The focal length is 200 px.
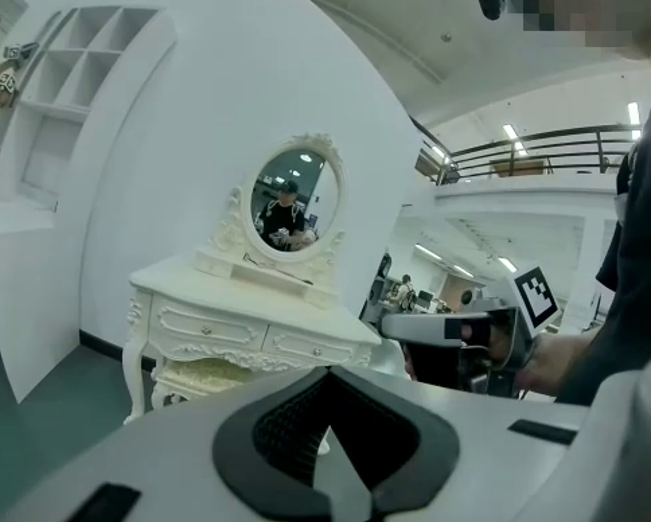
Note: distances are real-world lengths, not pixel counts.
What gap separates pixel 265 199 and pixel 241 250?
0.325m

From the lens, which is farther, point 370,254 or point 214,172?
point 370,254

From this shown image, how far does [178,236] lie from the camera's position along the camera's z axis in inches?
36.20

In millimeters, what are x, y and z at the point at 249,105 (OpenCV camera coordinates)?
(-418, -875, 946)

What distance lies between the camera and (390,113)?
118.2 centimetres

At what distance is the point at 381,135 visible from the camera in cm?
117.9

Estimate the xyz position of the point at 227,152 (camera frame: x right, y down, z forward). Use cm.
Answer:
(-51.6, -58.4, 95.6)

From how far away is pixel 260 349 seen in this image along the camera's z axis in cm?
66.9

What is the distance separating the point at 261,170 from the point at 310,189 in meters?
0.301

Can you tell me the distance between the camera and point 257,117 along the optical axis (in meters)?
0.972

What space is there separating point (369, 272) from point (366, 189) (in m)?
0.509

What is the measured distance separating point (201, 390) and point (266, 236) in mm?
824

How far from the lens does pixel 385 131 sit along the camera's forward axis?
46.69 inches

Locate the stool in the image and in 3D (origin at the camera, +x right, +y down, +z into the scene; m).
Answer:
(202, 378), at (-0.460, 0.436, 0.616)

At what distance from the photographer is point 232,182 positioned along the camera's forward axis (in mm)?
991

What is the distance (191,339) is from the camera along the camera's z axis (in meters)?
0.570

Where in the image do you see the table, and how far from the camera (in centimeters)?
(242,303), 68.6 centimeters

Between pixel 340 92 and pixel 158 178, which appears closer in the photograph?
pixel 158 178

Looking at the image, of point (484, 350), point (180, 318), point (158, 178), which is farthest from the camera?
point (158, 178)
